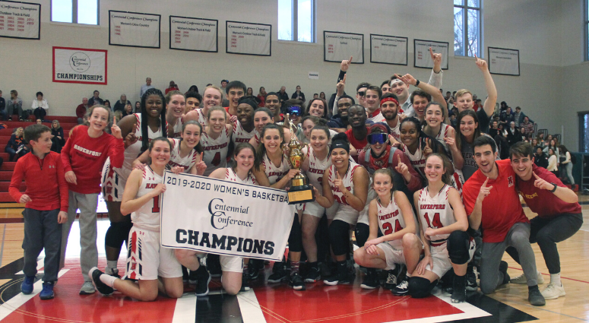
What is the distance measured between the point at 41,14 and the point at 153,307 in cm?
1514

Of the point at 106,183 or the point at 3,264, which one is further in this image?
the point at 3,264

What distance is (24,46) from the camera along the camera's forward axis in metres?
15.3

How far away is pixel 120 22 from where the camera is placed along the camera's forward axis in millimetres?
15859

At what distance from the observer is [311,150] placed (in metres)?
4.88

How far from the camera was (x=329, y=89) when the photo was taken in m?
18.7

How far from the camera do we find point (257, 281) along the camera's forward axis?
16.0 ft

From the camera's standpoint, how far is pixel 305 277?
16.0ft

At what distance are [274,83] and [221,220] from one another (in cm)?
1400

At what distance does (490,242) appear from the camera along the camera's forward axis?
4312 mm

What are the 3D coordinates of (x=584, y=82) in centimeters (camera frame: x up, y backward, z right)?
(388, -2162, 1420)

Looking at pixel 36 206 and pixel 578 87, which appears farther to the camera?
pixel 578 87

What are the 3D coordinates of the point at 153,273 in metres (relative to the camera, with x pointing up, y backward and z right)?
(-1.04, -4.10, -1.31)

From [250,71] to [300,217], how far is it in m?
13.5

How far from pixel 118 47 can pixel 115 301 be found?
1395 cm

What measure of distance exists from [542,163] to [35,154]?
55.3 feet

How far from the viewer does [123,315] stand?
12.1 ft

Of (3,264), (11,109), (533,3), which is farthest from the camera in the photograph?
(533,3)

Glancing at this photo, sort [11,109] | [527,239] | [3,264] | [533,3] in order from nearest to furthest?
[527,239], [3,264], [11,109], [533,3]

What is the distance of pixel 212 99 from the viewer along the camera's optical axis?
5.41 m

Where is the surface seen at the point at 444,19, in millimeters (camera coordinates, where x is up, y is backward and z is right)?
(6436, -19969, 6815)

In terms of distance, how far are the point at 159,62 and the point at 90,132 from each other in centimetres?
1286
